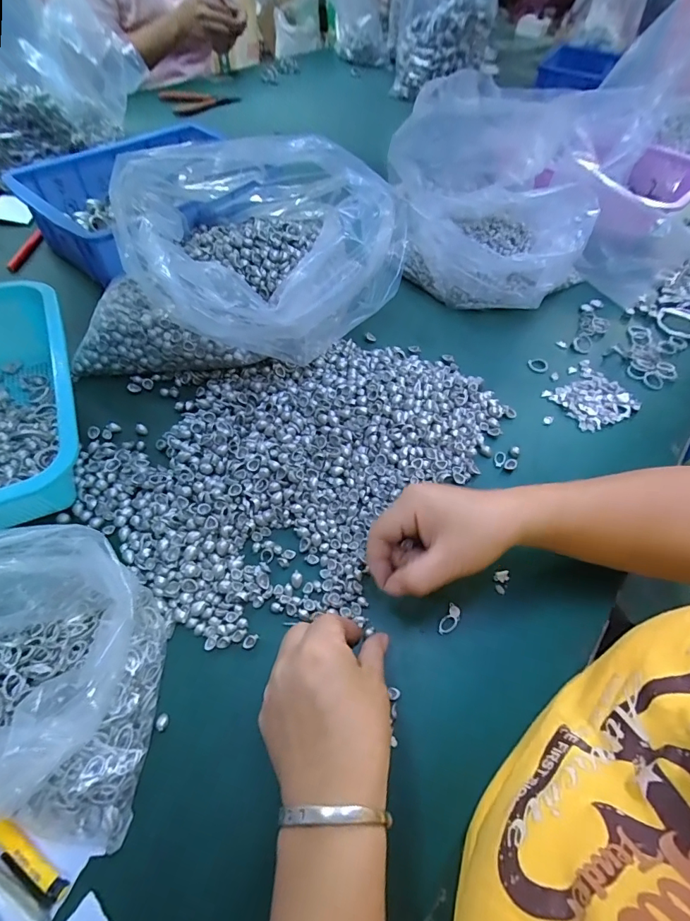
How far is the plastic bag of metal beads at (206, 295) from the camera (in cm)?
45.8
